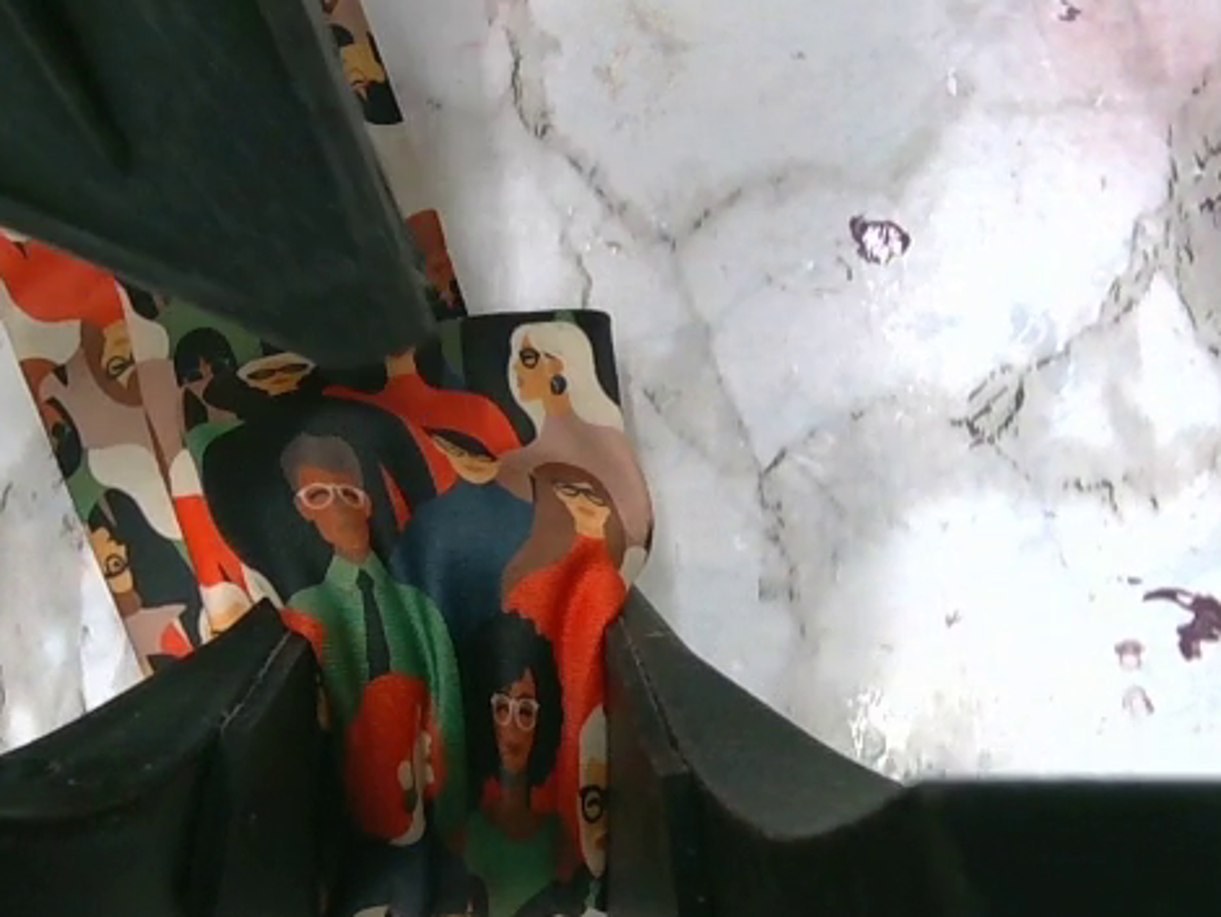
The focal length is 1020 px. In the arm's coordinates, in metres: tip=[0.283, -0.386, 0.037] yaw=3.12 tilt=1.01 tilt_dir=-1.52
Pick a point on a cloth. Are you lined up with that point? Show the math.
Cloth: at (437, 507)
Going straight down, the gripper lands at: (472, 597)
Gap right in the picture ~ 0.000 m
Gap up in the picture ~ 0.011 m
Picture right, in the arm's axes = (cos(yaw), sin(yaw)) = (cos(3.12), sin(3.12)) = (-1.000, 0.022)
Picture up, in the arm's axes = (-sin(yaw), cos(yaw)) = (-0.022, -1.000)
Move = gap right * picture right + gap up * picture up = 0.000 * (-1.000, 0.022) + 0.011 * (-0.022, -1.000) = (0.000, -0.011) m
Goal = tip + move = (0.283, -0.386) + (0.000, -0.011) = (0.283, -0.397) m
Length of the move = sqrt(0.000**2 + (-0.011)**2) = 0.011 m
Lined up (within 0.02 m)? 0.011 < 0.02, so yes
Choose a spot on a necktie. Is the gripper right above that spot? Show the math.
Necktie: at (380, 658)
Going straight down, the gripper lands at: (472, 597)
Gap right in the picture ~ -0.006 m
Gap up in the picture ~ -0.007 m
Picture right, in the arm's axes = (cos(yaw), sin(yaw)) = (cos(3.12), sin(3.12)) = (-1.000, 0.022)
Picture up, in the arm's axes = (-sin(yaw), cos(yaw)) = (-0.022, -1.000)
Move = gap right * picture right + gap up * picture up = -0.006 * (-1.000, 0.022) + (-0.007) * (-0.022, -1.000) = (0.006, 0.007) m
Goal = tip + move = (0.283, -0.386) + (0.006, 0.007) = (0.289, -0.379) m
Length of the move = sqrt(0.006**2 + 0.007**2) = 0.009 m
Lined up (within 0.02 m)? 0.009 < 0.02, so yes
